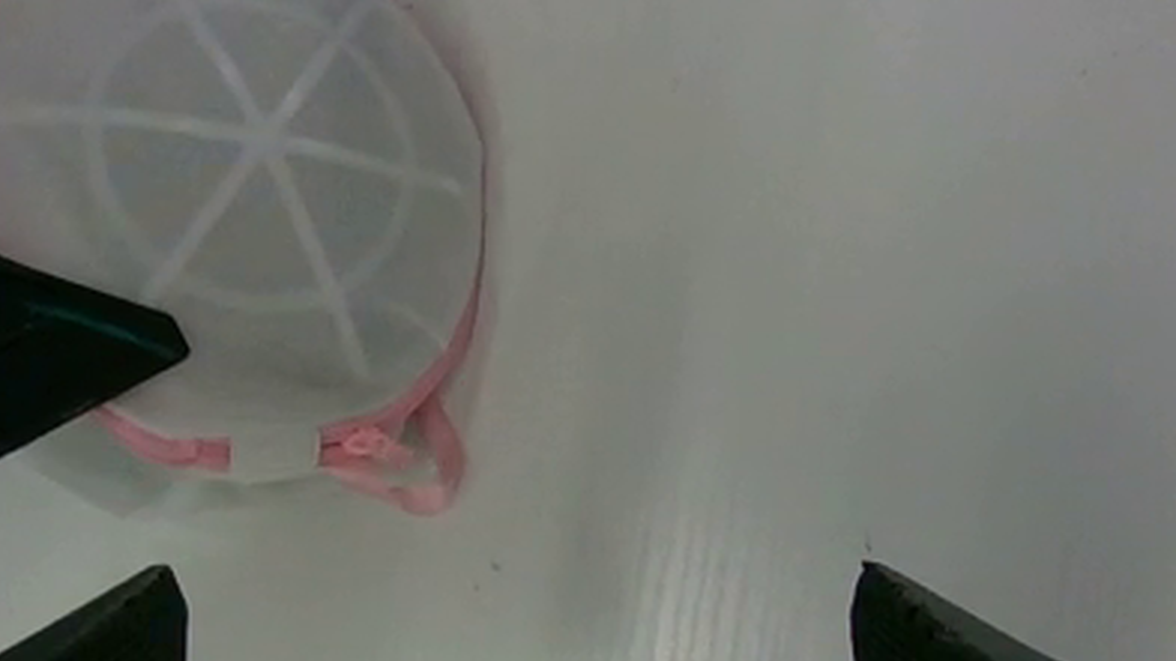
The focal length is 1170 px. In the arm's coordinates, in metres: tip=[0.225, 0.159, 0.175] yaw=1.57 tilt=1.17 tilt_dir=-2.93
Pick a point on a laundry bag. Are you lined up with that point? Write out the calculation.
Laundry bag: pixel (219, 160)
Going straight down, the gripper lands at: (812, 658)
Error right in the picture: about -0.123 m
Error up in the picture: about 0.126 m
Picture right, in the arm's axes = (cos(yaw), sin(yaw)) = (cos(1.57), sin(1.57)) = (0.001, 1.000)
Picture up, in the arm's axes = (-sin(yaw), cos(yaw)) = (-1.000, 0.001)
Move = error right * picture right + error up * picture up = -0.123 * (0.001, 1.000) + 0.126 * (-1.000, 0.001) = (-0.126, -0.123) m
New position = tip + move = (0.225, 0.159) + (-0.126, -0.123) = (0.099, 0.036) m
Length of the move = sqrt((-0.126)^2 + (-0.123)^2) = 0.176 m
Lined up (within 0.02 m)? 0.176 >= 0.02, so no
